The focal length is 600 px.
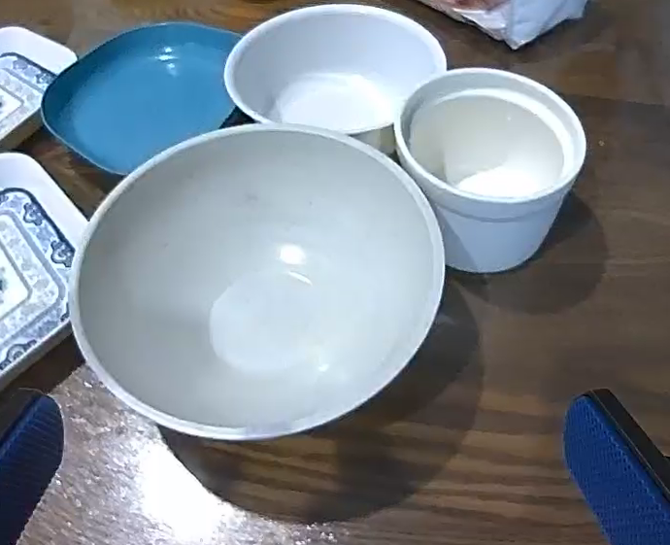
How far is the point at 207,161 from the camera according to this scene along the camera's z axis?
10.22 inches

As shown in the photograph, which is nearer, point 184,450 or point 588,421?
point 588,421

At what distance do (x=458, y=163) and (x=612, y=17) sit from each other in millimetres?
240

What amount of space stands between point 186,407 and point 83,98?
24.0 cm

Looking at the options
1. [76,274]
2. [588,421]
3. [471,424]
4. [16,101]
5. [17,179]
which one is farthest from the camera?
[16,101]

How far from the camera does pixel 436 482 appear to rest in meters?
0.22

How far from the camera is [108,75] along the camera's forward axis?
36.5cm

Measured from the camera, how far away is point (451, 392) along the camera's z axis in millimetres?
244

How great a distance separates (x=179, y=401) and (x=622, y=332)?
195 mm

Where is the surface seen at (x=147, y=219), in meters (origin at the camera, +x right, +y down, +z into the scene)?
(-0.082, -0.022, 0.251)

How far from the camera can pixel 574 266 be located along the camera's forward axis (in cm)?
27.6

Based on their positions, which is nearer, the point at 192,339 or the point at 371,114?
the point at 192,339

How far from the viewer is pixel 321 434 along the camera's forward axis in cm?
23.6

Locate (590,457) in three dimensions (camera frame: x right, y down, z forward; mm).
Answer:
(47, 35, 100)

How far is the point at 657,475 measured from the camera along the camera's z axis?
0.267ft

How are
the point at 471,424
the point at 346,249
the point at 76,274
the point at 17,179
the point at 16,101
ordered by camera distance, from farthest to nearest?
the point at 16,101 > the point at 17,179 > the point at 346,249 > the point at 471,424 > the point at 76,274

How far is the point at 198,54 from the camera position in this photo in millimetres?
369

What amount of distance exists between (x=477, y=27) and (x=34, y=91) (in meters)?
0.32

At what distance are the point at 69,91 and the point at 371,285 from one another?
24.0 cm

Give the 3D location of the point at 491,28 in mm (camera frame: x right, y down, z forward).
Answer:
(102, -154, 351)

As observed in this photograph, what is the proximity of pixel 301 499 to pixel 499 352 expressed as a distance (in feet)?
0.34

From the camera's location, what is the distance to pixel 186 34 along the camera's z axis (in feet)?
1.22

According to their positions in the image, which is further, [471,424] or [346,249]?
[346,249]
